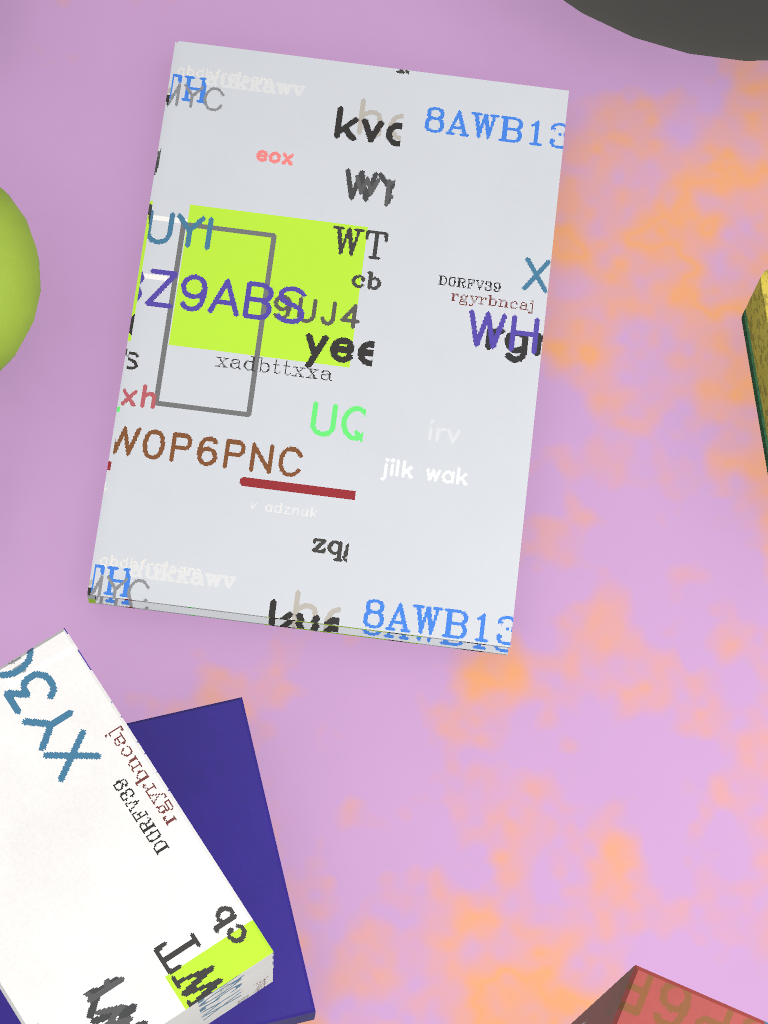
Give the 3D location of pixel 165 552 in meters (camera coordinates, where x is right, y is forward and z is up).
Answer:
(-0.061, 0.704, -0.011)

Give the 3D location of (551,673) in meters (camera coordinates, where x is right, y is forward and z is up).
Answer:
(0.047, 0.708, -0.045)

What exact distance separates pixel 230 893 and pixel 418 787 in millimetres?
103

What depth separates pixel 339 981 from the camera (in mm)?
680

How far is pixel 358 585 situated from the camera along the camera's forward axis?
70.4 cm

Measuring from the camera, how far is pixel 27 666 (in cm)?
62.1

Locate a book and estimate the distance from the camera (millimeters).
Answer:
(334, 350), 725 millimeters

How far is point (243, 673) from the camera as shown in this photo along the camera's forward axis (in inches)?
27.73

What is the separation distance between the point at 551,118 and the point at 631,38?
1.66 inches

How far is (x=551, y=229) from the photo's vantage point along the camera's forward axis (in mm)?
739

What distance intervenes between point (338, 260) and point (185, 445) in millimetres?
72

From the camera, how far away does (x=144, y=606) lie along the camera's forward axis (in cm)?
70.8

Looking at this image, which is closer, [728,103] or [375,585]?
[375,585]

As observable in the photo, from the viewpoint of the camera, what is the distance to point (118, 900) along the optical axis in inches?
23.81

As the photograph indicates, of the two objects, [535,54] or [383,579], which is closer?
[383,579]

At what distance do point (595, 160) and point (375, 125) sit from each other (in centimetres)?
6.7

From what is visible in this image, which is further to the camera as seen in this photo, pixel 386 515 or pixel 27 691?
pixel 386 515

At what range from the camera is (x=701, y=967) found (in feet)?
2.249
